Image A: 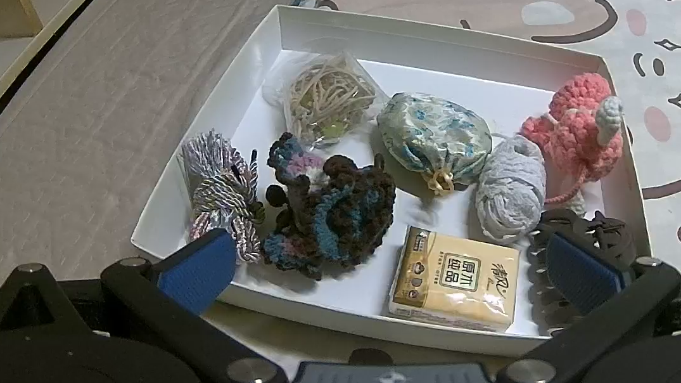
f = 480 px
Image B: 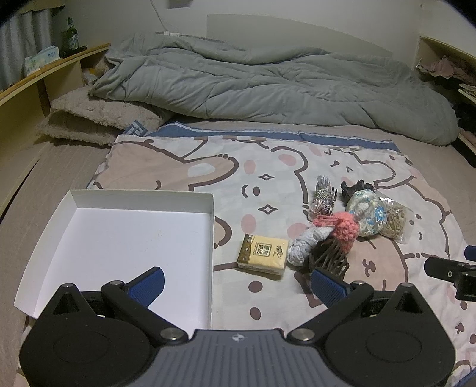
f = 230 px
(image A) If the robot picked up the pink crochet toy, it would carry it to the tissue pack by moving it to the left in the frame.
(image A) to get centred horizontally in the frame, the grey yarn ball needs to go left.
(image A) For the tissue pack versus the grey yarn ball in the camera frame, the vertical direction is down.
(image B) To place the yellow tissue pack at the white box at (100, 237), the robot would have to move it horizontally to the left in the image.
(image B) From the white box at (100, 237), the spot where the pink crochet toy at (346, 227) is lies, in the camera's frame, 41.5 cm right, 2.1 cm up and 6.7 cm back.
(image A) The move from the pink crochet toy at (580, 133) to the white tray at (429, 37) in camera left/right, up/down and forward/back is 9.6 cm left, 8.6 cm up and 11.6 cm forward.
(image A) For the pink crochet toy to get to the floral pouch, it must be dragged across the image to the left.
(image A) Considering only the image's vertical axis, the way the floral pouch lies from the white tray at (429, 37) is down.
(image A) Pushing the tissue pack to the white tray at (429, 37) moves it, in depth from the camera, farther
